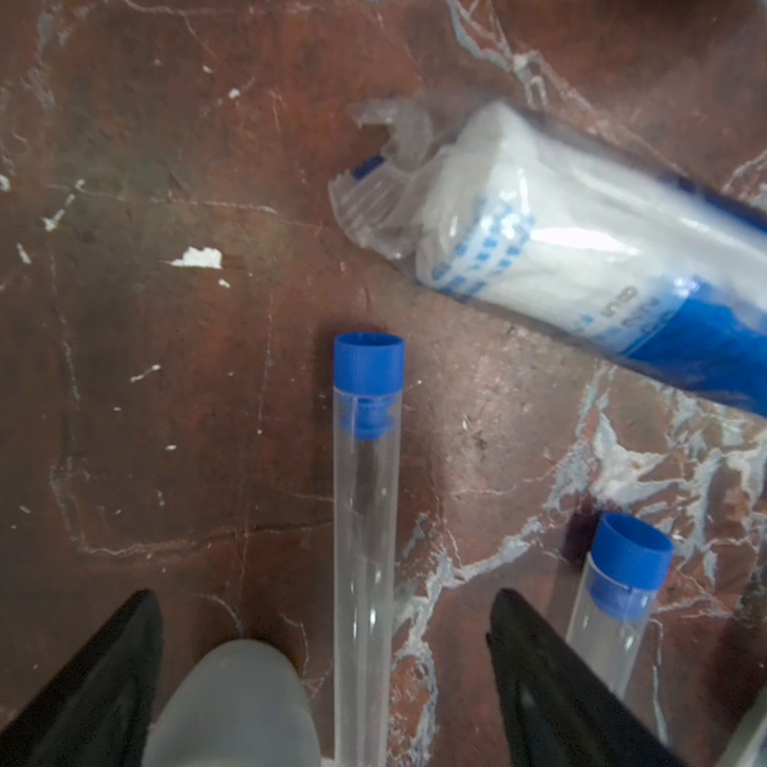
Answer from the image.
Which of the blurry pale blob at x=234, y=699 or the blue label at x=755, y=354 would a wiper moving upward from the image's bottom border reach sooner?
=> the blurry pale blob
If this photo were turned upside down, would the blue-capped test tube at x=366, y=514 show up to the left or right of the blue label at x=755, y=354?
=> right
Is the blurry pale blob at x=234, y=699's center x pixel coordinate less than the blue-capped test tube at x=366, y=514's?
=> yes
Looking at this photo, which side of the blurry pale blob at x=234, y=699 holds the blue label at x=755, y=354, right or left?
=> right
